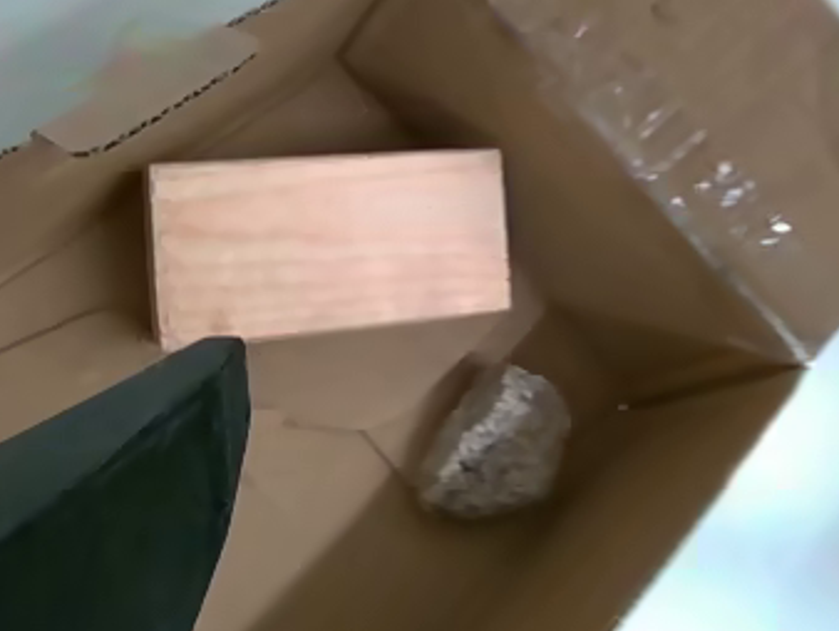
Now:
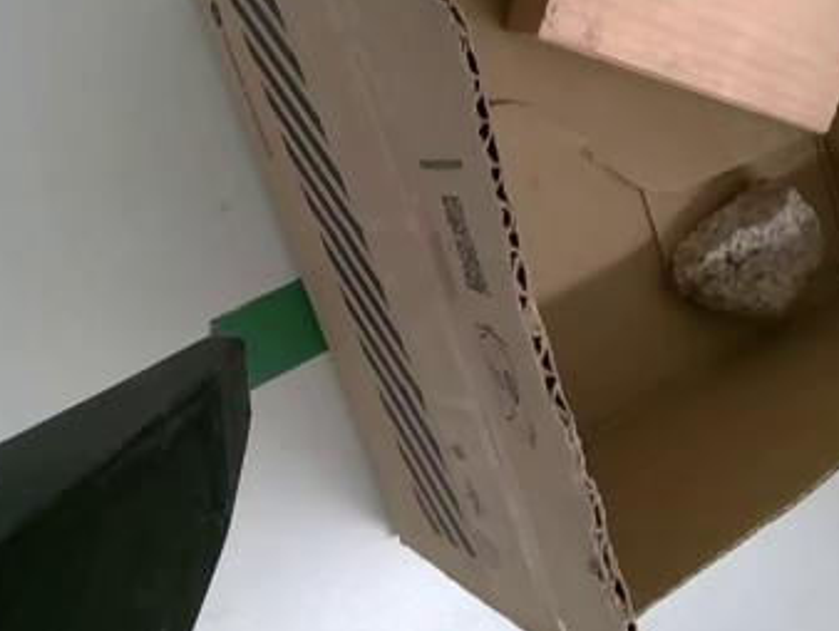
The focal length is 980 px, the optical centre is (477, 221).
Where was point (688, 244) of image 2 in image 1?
[426, 464]
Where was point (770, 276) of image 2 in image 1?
[515, 466]
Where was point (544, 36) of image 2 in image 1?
[170, 347]
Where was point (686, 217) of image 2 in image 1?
[418, 437]
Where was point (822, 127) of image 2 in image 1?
[503, 305]
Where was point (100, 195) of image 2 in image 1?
out of view
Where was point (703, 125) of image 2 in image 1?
[406, 339]
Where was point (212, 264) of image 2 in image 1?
out of view
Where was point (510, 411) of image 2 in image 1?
out of view
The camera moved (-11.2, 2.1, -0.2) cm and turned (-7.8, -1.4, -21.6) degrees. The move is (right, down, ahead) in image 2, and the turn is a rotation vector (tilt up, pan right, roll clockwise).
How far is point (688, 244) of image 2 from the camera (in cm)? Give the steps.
Same point in image 1: (426, 464)
Lens distortion: small
With the camera's turn undone = (426, 464) rotated by (7.8, 1.4, 21.6) degrees = (391, 299)
Disparity in x = 391 - 688 = -297 px
Pixels from centre = 391 - 477 = -86 px
Depth = (focal length × move right - pixels from centre × move ahead) / disparity = (980 × (-11.2) - (-86) × (-0.2)) / (-297) = (-10976 - 17.2) / (-297) = -10993.2 / (-297) = 37.0 cm
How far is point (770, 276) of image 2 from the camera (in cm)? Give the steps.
Same point in image 1: (515, 466)
Lens distortion: small
With the camera's turn undone = (515, 466) rotated by (7.8, 1.4, 21.6) degrees = (471, 332)
Disparity in x = 471 - 770 = -299 px
Pixels from centre = 471 - 477 = -6 px
Depth = (focal length × move right - pixels from centre × move ahead) / disparity = (980 × (-11.2) - (-6) × (-0.2)) / (-299) = (-10976 - 1.2) / (-299) = -10977.2 / (-299) = 36.7 cm
